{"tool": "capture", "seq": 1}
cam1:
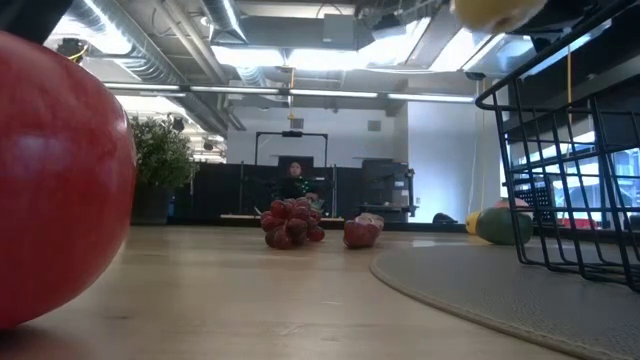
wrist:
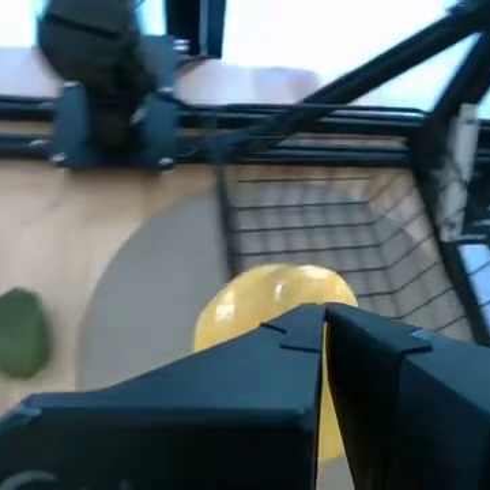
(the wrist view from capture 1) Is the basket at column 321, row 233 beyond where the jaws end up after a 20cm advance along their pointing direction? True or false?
True.
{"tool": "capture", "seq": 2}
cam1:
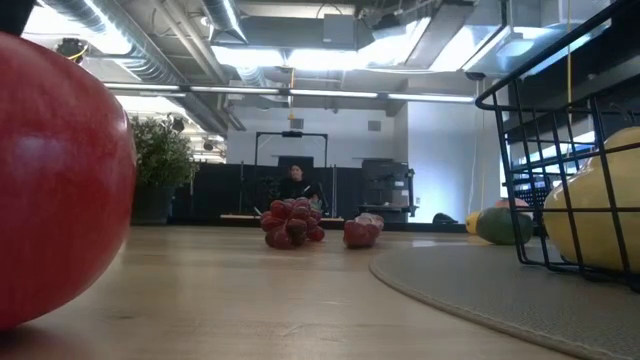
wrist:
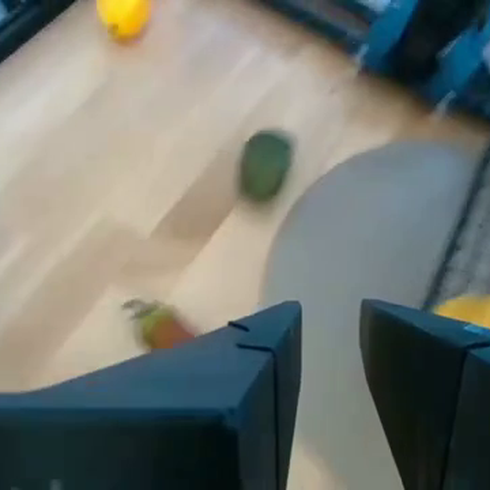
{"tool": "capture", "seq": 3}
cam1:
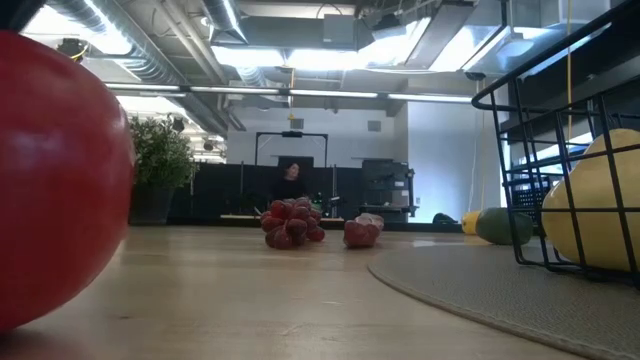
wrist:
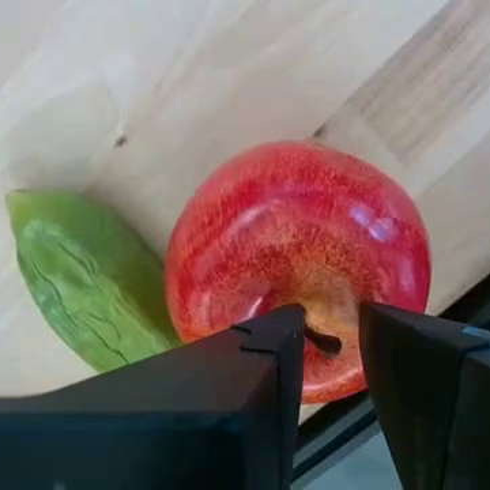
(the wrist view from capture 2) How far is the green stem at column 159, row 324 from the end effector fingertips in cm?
26.5cm.
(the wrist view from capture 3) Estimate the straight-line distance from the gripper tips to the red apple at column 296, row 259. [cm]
1.8cm.
